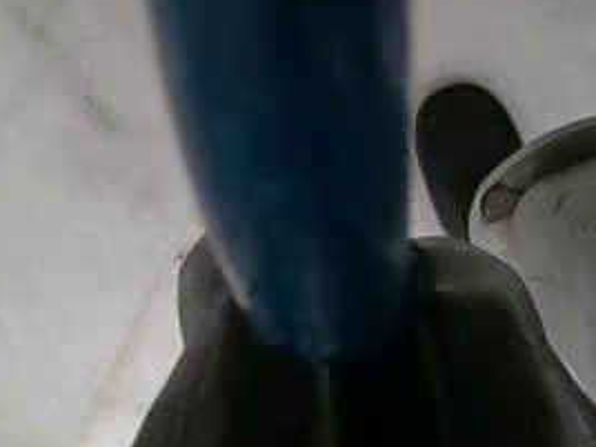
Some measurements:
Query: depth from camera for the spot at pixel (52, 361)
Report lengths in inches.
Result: Approx. 28.2 inches.
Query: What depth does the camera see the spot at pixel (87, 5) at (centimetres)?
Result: Approx. 65.3 centimetres.
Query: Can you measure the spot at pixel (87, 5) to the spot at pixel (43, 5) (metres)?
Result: Approx. 0.035 metres.
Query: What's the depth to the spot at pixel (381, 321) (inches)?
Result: Approx. 2.7 inches.
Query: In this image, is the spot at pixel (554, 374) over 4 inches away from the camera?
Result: No.
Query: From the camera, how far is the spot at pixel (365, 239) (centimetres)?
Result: Approx. 6.6 centimetres.
